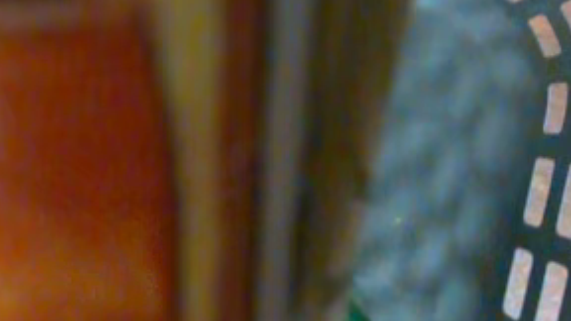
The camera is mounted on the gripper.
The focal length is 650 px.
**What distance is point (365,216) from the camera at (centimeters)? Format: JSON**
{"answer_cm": 29.0}

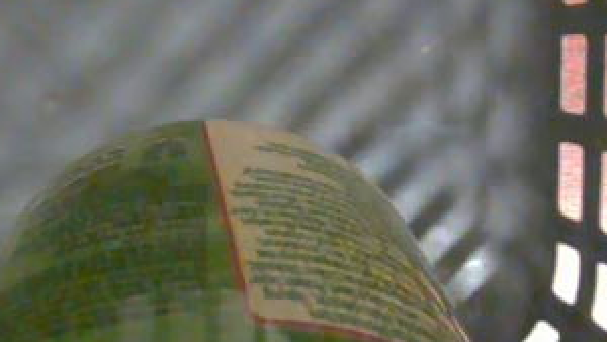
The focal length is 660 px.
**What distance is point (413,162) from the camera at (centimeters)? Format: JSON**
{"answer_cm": 25.3}

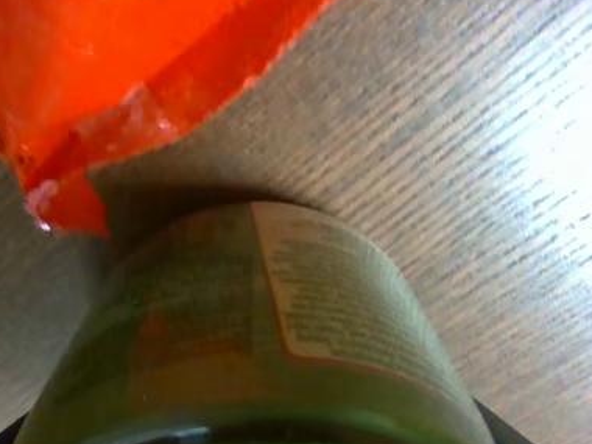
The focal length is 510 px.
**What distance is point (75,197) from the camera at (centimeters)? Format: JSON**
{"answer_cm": 7.1}

